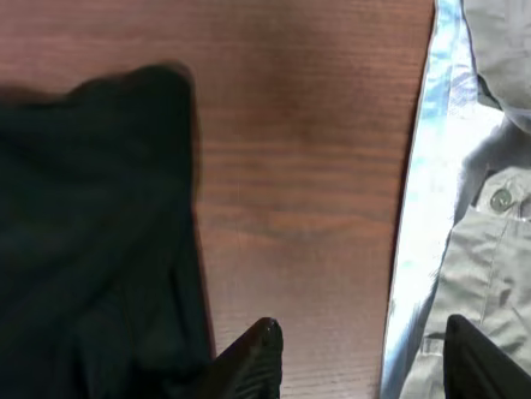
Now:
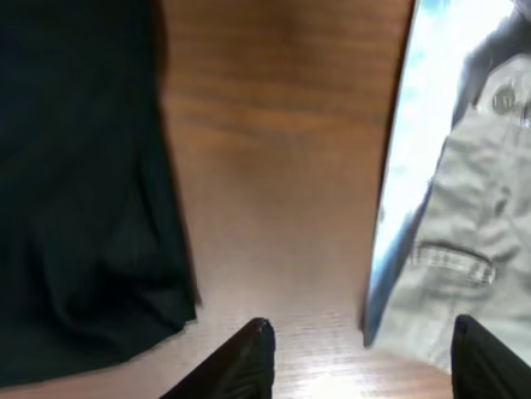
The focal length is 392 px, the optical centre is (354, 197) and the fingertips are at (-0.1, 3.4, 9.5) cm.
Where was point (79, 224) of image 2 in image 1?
[119, 324]
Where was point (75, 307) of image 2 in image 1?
out of view
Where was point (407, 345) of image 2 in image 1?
out of view
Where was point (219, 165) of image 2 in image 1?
[242, 263]
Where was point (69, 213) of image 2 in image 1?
[110, 314]
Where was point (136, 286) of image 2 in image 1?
[163, 382]
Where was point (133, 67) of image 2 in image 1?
[173, 183]
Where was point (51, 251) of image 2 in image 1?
[92, 351]
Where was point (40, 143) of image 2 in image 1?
[91, 252]
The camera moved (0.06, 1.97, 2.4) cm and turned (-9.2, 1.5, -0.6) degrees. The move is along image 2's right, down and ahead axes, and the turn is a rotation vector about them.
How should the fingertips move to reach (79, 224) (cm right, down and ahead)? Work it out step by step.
Same point in image 1: (119, 324)
Lens distortion: small
Corrected for the turn = (119, 324) rotated by (9.2, -1.5, 0.6) degrees = (113, 256)
Disparity in x = 113 − 79 = 34 px
Pixels from centre = 113 − 354 = -241 px
Depth = (focal length × move right − pixels from centre × move ahead) / disparity = (392 × 0.06 − (-241) × 2.4) / 34 = (23.52 − (-578.4)) / 34 = 601.92 / 34 = 17.7 cm
Right of the camera ≈ -12.6 cm
Down from the camera ≈ 1.2 cm
From the fingertips = (right, down, depth) − fingertips = (-12.6, 1.2, 17.7) − (-0.1, 3.4, 9.5) = (-12.5, -2.2, 8.2) cm
Would closing now pinch that exact spot? no
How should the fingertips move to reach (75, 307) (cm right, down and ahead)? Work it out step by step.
Same point in image 1: out of view, so can't triangulate
Depth by eye ≈ 17.9 cm
Right of the camera ≈ -12.9 cm
Down from the camera ≈ 5.1 cm
From the fingertips = (right, down, depth) − fingertips = (-12.9, 5.1, 17.9) − (-0.1, 3.4, 9.5) = (-12.8, 1.7, 8.4) cm
Would closing now pinch that exact spot? no
